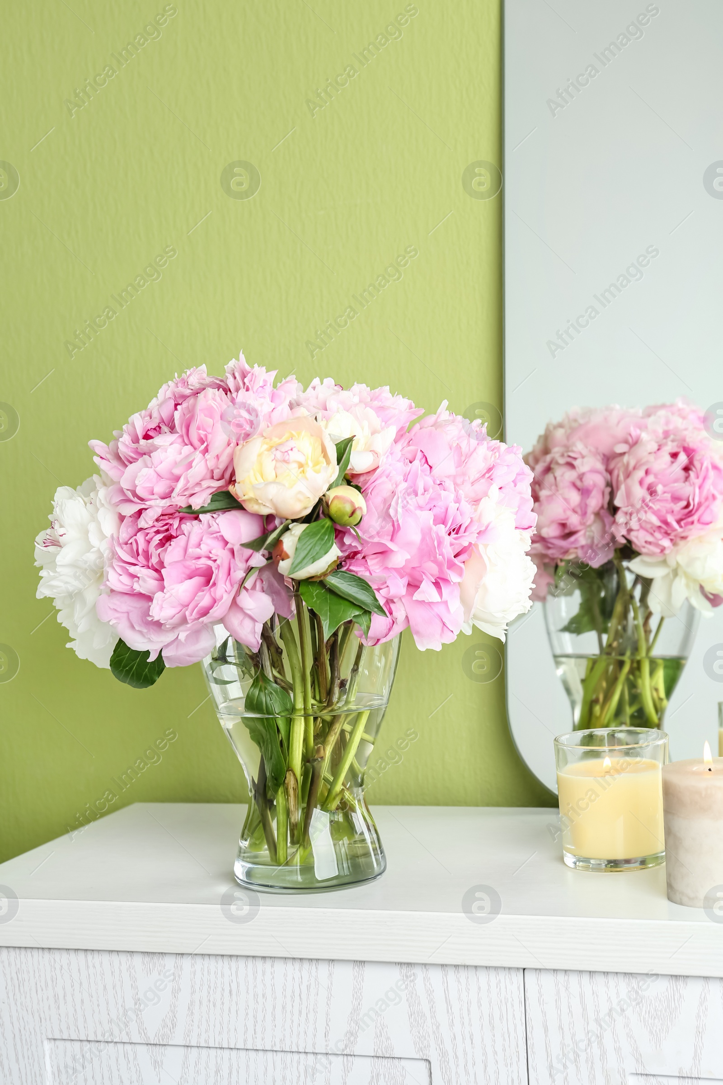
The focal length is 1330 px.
Is the camera more than 30 inches away from the glass candle holder? Yes or no?

yes

Tell me how far into the scene the white peony flower located at (78,564) sits, measured from the camera. Measure in inches. Answer in a sentence.

It's about 37.2 inches away.

Estimate the extra distance from the camera to the surface at (444,126) compared with the bouquet of peonies located at (292,577). Measure in inches. Answer in a sentence.

Depth difference is 13.7 inches.

i need the depth for the pink peony flower located at (441,533)
Measure in inches. Tell me briefly.

Looks like 36.0 inches.

Find the depth of the glass vase located at (305,750). Measure in inches. Answer in a sentence.

That's 38.9 inches.

What is the depth value of the surface at (395,55)? Measure in inches. Tell me briefly.

Close to 50.0 inches.

The surface at (500,177) is less than 100 inches from camera, true? Yes or no?

yes

Could you estimate how far the surface at (544,43) is from the camera? Measure in inches. Answer in a sentence.

It's 48.2 inches away.

